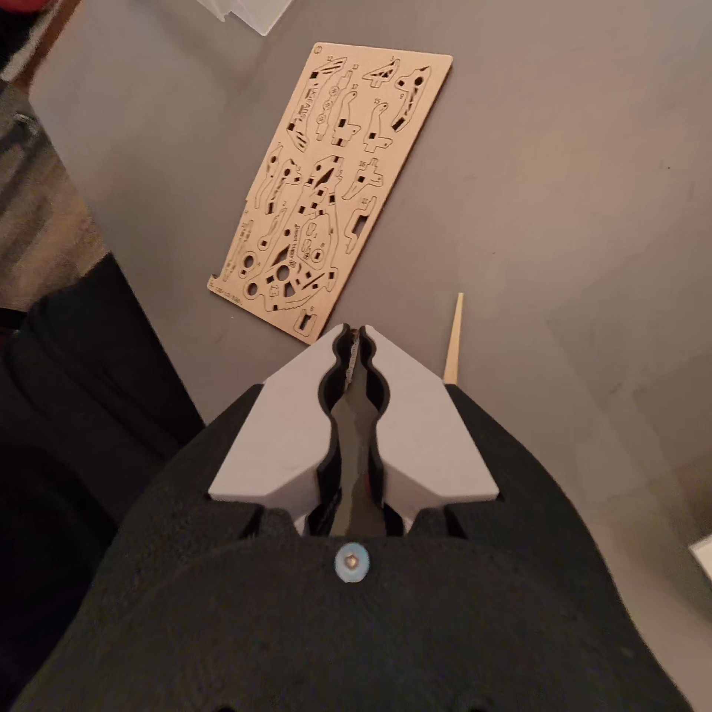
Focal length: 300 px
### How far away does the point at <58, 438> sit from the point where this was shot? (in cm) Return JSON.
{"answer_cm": 22.7}

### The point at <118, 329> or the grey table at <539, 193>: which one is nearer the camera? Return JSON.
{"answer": "grey table at <539, 193>"}

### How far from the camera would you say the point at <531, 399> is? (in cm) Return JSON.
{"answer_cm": 13.2}

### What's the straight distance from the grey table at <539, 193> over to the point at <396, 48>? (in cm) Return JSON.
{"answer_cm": 12.2}

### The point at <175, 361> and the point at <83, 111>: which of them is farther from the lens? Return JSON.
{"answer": "point at <83, 111>"}

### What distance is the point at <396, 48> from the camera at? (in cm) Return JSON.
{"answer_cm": 17.0}

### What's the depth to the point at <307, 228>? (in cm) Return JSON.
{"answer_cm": 17.6}

